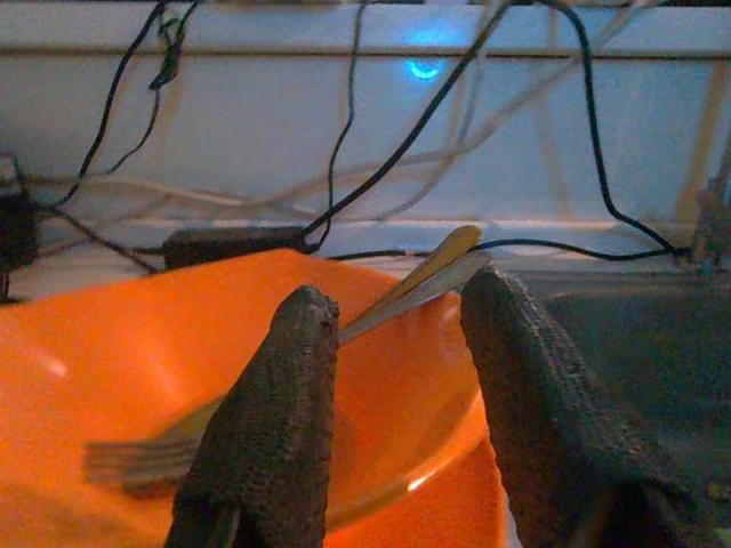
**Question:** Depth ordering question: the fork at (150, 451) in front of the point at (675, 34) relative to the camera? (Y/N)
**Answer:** Y

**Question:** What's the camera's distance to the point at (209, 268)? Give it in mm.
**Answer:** roughly 260 millimetres

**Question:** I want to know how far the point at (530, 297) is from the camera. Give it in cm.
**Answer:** roughly 8.6 centimetres

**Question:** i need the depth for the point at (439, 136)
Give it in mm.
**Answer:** roughly 451 millimetres

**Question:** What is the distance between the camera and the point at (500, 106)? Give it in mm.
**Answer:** roughly 446 millimetres

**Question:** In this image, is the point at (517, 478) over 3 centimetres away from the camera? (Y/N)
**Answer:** Y

